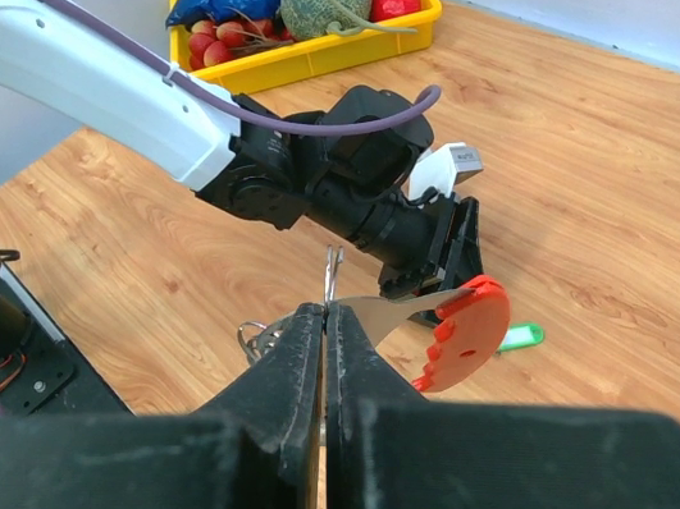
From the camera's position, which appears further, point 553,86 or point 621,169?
point 553,86

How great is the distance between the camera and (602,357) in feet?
1.600

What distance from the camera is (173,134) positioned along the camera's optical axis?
354mm

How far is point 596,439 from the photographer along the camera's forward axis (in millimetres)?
34

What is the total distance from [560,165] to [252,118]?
39.0cm

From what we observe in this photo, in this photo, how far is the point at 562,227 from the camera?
571mm

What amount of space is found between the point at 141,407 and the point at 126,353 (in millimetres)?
65

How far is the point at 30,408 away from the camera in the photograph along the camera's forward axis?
1.730 ft

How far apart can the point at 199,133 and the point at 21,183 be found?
0.521 m

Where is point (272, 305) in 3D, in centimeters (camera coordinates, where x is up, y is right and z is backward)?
(-5.2, -7.1, -56.9)

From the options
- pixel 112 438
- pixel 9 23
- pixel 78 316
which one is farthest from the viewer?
pixel 78 316

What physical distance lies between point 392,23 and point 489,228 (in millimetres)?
315

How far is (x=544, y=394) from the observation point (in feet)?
1.564

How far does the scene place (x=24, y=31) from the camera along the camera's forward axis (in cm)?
29.3

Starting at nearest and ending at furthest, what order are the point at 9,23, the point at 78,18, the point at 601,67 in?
the point at 9,23, the point at 78,18, the point at 601,67

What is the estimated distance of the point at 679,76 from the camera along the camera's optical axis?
668mm

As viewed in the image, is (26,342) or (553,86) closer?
(26,342)

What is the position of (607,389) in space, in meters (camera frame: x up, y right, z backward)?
(-0.114, 0.227, -0.472)

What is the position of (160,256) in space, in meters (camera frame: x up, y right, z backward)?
(-0.002, -0.208, -0.629)

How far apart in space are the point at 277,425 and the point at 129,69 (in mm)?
316

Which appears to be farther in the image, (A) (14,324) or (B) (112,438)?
(A) (14,324)

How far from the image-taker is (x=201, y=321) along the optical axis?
57.1 cm

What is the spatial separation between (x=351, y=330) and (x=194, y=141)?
276 mm
